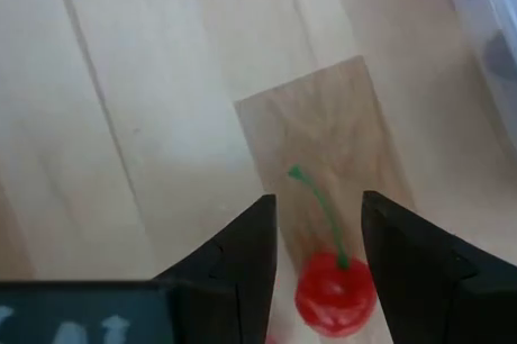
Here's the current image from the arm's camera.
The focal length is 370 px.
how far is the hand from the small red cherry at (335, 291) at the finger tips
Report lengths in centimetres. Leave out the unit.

2.6

